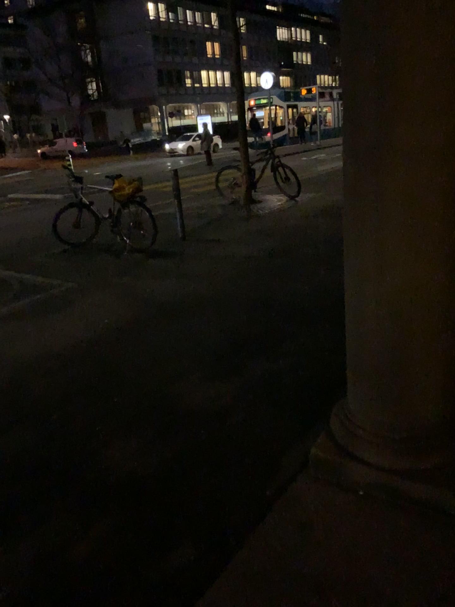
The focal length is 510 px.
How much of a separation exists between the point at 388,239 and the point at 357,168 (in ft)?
0.85

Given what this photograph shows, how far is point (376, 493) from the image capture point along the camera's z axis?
1.91 m

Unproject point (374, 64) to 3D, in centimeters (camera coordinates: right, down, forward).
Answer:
(45, -70, 153)

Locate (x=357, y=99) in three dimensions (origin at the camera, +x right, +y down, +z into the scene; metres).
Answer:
(0.42, -0.63, 1.60)

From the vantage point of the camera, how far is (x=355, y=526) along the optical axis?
1.80m

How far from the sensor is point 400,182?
1609 mm

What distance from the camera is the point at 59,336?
3916 mm

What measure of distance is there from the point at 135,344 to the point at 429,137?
8.49 feet

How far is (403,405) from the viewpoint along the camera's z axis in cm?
188

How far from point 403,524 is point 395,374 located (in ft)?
1.71

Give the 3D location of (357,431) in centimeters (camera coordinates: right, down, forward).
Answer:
(52, 53, 199)

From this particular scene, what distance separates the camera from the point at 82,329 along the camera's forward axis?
402 centimetres

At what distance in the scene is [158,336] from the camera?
3.72 meters

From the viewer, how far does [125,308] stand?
14.4 ft

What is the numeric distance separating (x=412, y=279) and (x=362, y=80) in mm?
661

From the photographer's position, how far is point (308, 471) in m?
2.10
